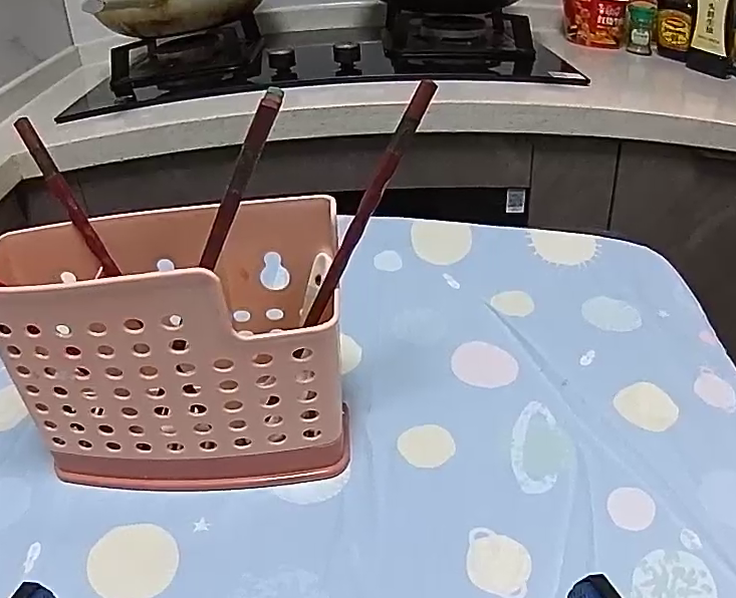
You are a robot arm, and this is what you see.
Does the spot at pixel [276, 573] appear closer to the camera than the spot at pixel [83, 195] in this picture? Answer: yes
Relative to the camera, is the spot at pixel [189, 101] farther off than the spot at pixel [423, 266]? Answer: yes
camera to the spot at pixel [223, 141] distance pls
[cm] Answer: 73.6
Compute the depth of the spot at pixel [669, 193] in camera coordinates. [cm] Answer: 78.7
